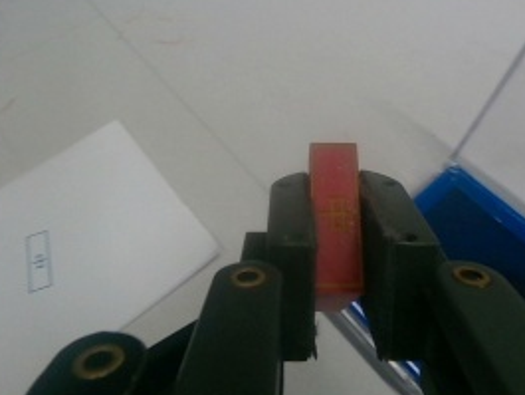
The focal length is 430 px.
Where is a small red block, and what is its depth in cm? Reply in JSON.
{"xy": [335, 215], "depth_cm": 9.4}
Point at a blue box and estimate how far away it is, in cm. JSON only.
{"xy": [520, 264], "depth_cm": 17.4}
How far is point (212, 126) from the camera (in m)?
0.239
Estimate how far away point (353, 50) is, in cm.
26.6
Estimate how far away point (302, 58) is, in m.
0.265
